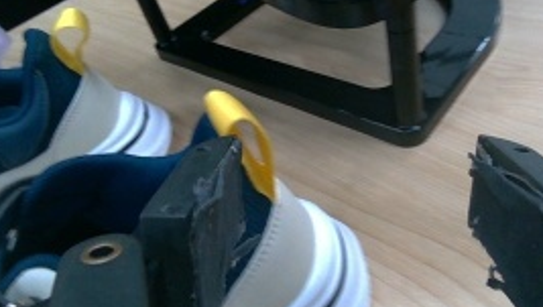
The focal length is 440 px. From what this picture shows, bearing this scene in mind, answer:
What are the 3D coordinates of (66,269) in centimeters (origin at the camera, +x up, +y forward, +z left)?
(-1.6, 6.6, 2.8)

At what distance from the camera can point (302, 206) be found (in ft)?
0.587

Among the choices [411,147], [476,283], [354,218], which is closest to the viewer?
[476,283]

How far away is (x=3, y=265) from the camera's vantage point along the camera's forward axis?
0.563 ft

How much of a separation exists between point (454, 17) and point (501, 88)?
0.077m

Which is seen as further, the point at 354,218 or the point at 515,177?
the point at 354,218

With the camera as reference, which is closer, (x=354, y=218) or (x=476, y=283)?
(x=476, y=283)

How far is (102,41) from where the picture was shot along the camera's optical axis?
0.471 metres

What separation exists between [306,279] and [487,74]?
0.202 m

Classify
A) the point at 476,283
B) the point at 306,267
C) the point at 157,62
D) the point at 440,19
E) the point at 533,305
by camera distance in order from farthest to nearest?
the point at 157,62 > the point at 440,19 > the point at 476,283 > the point at 306,267 > the point at 533,305

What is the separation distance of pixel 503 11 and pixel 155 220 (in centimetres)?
34.8

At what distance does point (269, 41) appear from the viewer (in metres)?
0.386

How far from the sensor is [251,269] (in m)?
0.151

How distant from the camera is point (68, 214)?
0.190 m

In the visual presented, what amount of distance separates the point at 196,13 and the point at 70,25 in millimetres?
236

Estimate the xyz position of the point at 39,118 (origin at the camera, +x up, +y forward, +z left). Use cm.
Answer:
(1.8, 24.7, 12.1)

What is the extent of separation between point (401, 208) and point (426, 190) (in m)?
0.018

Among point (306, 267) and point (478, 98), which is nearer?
point (306, 267)

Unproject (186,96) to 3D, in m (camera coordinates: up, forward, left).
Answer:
(0.046, 0.361, 0.067)

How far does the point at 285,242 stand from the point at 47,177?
9.1 cm

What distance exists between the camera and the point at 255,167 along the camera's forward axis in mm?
146

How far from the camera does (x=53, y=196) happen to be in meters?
0.179

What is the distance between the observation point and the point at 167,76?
1.279 feet
